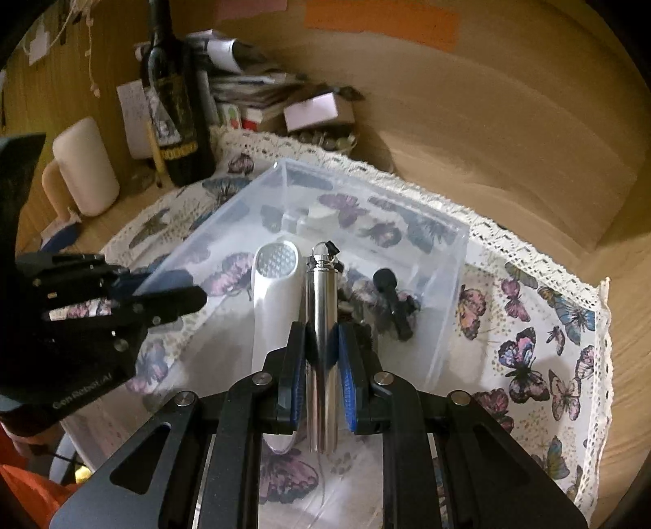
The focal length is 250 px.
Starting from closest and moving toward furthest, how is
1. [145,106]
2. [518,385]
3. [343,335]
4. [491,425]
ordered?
[491,425], [343,335], [518,385], [145,106]

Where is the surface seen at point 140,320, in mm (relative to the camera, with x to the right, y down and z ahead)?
(-84, 24, 96)

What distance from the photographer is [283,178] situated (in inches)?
8.05

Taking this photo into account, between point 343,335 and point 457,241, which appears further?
point 457,241

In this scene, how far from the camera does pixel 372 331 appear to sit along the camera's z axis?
18.3 cm

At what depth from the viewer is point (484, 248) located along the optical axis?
238 mm

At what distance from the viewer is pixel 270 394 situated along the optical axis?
0.241ft

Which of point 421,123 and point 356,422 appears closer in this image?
point 356,422

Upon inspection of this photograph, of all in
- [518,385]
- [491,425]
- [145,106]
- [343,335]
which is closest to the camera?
[491,425]

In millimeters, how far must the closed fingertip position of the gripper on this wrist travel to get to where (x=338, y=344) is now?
20

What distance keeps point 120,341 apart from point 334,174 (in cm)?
17.7

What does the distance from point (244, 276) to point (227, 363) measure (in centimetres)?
7.7

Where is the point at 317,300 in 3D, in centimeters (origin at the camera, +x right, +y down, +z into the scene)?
(0.0, 1.4, 11.7)

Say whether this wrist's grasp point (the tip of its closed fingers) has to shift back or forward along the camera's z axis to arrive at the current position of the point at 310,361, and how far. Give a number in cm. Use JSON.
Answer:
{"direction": "back", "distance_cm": 1.9}

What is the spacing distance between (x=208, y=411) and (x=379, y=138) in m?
0.360

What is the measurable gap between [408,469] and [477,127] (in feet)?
1.118

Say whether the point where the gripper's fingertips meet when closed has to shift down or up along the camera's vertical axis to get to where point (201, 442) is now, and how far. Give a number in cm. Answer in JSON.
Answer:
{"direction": "down", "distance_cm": 1.7}

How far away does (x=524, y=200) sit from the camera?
24.8 cm

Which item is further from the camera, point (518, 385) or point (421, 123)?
point (421, 123)

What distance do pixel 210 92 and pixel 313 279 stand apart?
0.286 meters

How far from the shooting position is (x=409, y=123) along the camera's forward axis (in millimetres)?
275

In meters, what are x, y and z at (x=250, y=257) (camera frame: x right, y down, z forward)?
(-0.061, -0.011, 0.220)

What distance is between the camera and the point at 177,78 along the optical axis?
189mm

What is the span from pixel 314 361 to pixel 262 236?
15.5 cm

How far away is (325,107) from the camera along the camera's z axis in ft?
0.820

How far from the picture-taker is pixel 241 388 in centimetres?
7.1

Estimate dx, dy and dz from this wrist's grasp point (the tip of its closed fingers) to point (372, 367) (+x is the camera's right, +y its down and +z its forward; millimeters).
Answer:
(19, -1, -44)
